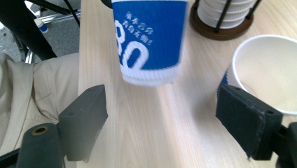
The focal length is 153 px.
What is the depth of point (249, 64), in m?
0.18
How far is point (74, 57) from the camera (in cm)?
38.1
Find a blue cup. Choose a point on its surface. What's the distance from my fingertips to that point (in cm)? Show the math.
Where the fingertips would meet: pixel (160, 92), depth ≈ 11.2 cm
Blue cup: pixel (150, 38), depth ≈ 11.7 cm
Forward = object depth − fingertip depth = 11.7 − 11.2 = 0.5 cm
Right of the fingertips ≈ -0.7 cm
Down from the fingertips ≈ -4.1 cm
Total distance = √(forward² + right² + down²) = √(0.5² + (-0.7)² + (-4.1)²) = 4.2 cm
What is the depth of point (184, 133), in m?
0.20
